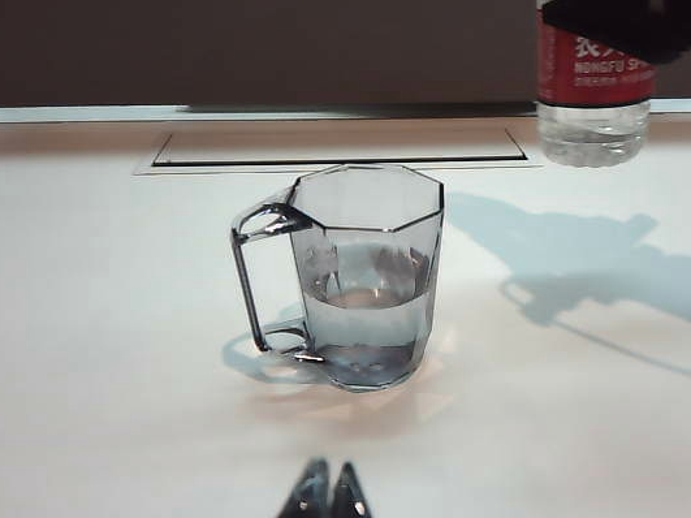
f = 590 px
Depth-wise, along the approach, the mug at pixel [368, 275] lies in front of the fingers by 173 mm.
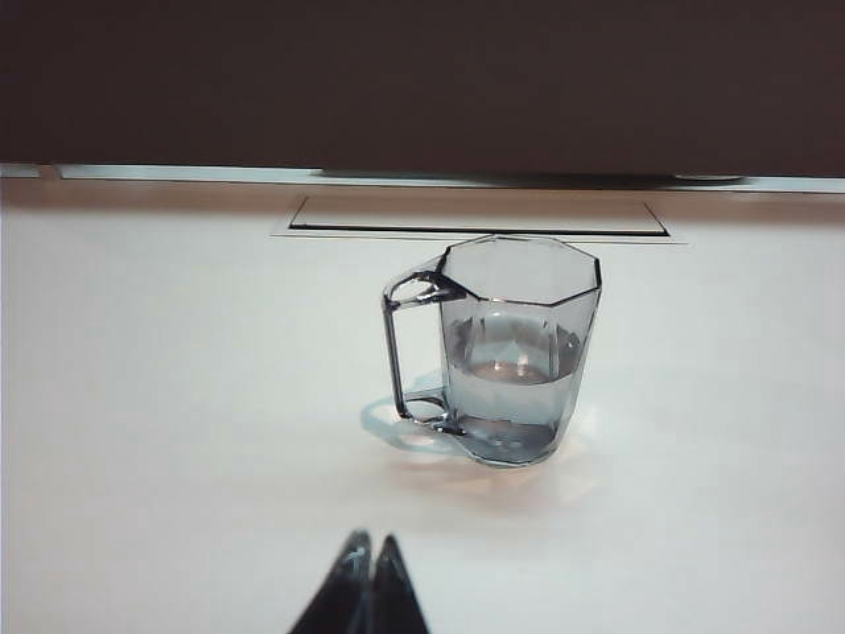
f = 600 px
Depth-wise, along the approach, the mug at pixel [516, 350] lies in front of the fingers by 170 mm.
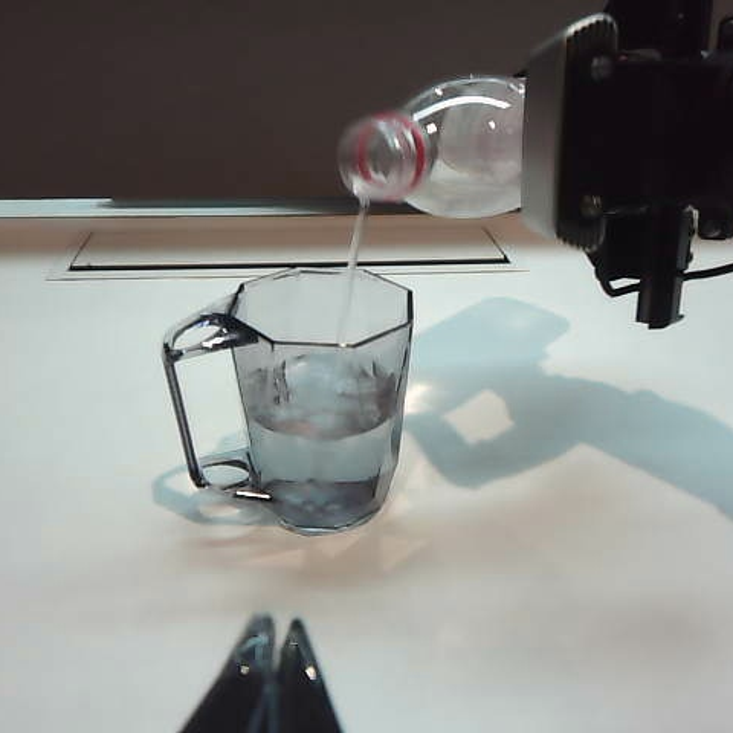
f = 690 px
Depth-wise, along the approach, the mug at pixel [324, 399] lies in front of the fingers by 173 mm.
